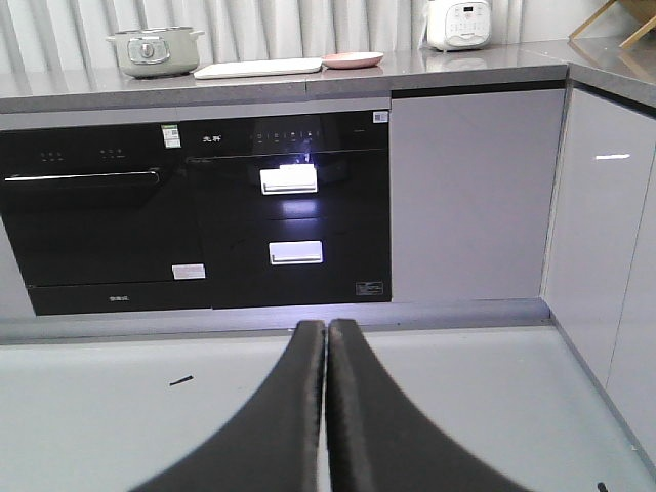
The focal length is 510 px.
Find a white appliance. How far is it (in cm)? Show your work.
Pixel: (458, 25)
Edge pixels: (427, 25), (490, 25)
Apparent span = 490 - 427 = 63 px
True span ≈ 20.5 cm
Distance from the camera = focal length * true span / apparent span = 510 * 20.5 / 63 = 166.0 cm
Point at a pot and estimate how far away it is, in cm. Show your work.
Pixel: (160, 51)
Edge pixels: (117, 55), (197, 49)
Apparent span = sqrt((197 - 117)^2 + (55 - 49)^2) = 80 px
True span ≈ 23.6 cm
Distance from the camera = focal length * true span / apparent span = 510 * 23.6 / 80 = 150.4 cm
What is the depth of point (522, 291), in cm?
161.7
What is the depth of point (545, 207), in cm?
148.5
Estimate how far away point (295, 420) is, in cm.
7.6
